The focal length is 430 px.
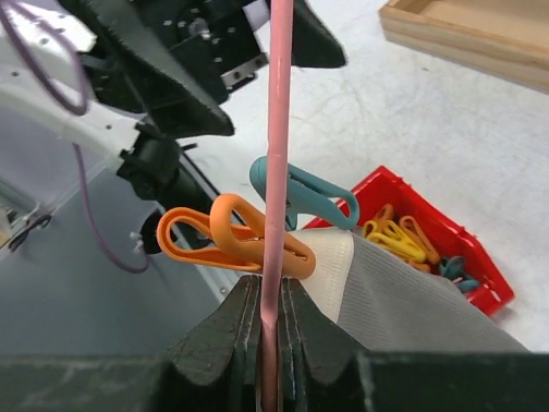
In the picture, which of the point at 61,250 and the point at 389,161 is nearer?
the point at 389,161

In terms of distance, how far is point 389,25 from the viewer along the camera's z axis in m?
0.670

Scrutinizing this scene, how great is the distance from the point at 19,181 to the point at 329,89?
599mm

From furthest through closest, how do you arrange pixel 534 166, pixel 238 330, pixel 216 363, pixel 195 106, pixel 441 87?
pixel 441 87 > pixel 534 166 > pixel 195 106 > pixel 238 330 > pixel 216 363

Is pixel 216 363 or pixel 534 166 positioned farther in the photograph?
pixel 534 166

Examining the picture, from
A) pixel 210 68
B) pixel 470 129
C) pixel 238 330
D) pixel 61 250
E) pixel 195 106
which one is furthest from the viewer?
pixel 61 250

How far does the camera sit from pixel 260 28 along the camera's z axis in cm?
89.4

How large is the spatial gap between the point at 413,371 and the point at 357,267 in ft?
0.454

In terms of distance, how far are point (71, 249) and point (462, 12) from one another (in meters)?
0.756

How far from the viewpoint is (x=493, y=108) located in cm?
54.4

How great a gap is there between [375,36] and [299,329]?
0.718 metres

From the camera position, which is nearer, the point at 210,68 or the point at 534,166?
the point at 210,68

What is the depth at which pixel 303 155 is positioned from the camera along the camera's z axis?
0.643m

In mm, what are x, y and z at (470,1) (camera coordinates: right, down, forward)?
(296, -309, 657)

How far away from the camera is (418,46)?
650 millimetres

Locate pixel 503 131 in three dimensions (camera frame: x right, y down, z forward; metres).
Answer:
(0.277, -0.090, 0.520)

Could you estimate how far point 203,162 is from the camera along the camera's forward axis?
736 millimetres

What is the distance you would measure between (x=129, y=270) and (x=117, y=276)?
25mm

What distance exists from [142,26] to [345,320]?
213 mm

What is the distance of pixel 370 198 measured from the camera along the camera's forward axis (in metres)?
0.483

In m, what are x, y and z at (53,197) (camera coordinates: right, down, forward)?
(-0.446, -0.016, 0.860)

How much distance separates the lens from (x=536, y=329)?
393 millimetres

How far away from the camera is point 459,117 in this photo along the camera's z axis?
22.04 inches
